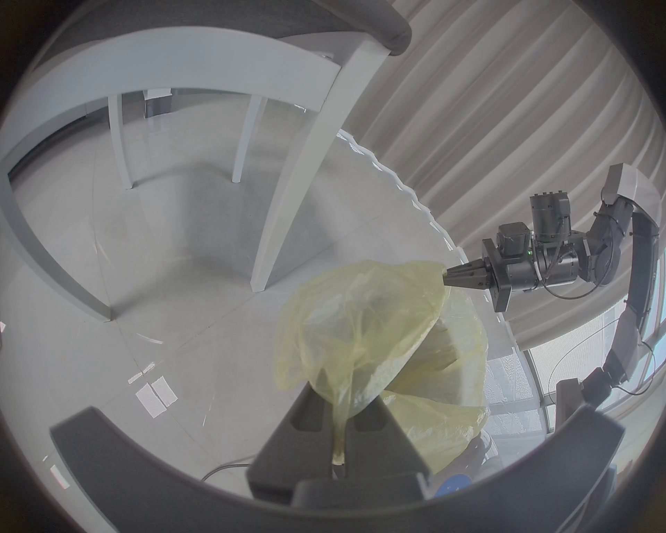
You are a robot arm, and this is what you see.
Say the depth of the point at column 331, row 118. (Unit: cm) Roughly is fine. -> It's roughly 12 cm from the lens.
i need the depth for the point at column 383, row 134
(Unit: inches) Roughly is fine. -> About 43 in from the camera.
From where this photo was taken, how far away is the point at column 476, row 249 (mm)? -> Estimated at 1049 mm.
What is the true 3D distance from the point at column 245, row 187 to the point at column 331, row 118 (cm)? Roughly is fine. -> I get 49 cm.
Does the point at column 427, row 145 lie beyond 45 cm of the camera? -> yes
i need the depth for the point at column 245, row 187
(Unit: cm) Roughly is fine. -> 50 cm from the camera.
